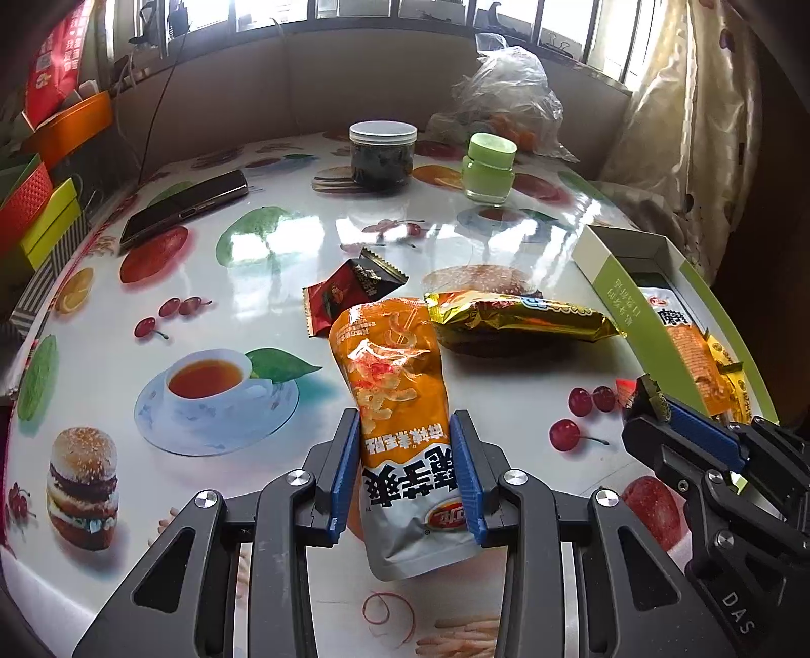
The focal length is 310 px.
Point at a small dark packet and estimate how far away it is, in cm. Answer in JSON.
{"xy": [364, 279], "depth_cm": 17.1}
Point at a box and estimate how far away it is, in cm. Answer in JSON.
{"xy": [608, 254], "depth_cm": 19.7}
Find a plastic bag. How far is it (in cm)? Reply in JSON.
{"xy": [507, 99], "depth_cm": 34.0}
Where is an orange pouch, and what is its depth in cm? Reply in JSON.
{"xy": [383, 343], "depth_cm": 13.6}
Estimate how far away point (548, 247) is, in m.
0.253
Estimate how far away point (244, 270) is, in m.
0.208
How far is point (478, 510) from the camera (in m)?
0.071
